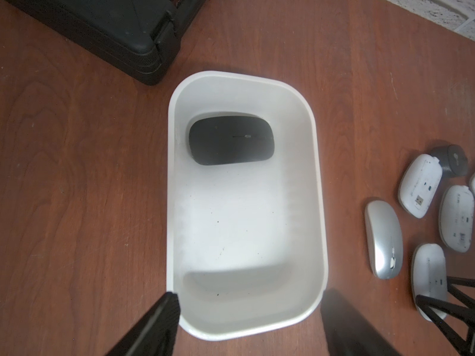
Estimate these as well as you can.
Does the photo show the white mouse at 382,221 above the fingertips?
Yes.

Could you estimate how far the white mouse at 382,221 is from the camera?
About 30.6 cm from the camera.

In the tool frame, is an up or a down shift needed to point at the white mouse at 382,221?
To aim directly at the white mouse at 382,221, the end effector must shift, in its own frame, down.

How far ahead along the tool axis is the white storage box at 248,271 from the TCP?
11.6 cm in the pointing direction.

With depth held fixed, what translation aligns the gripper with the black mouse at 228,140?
Translate 2.9 cm left and 2.2 cm up.

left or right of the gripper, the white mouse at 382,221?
For the white mouse at 382,221, it's right.

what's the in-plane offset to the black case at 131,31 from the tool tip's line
Translate 11.7 cm left and 12.4 cm up.

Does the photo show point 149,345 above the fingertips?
No.

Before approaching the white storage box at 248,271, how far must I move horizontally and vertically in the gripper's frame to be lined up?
The gripper should go 0.6 cm left and 11.9 cm down.

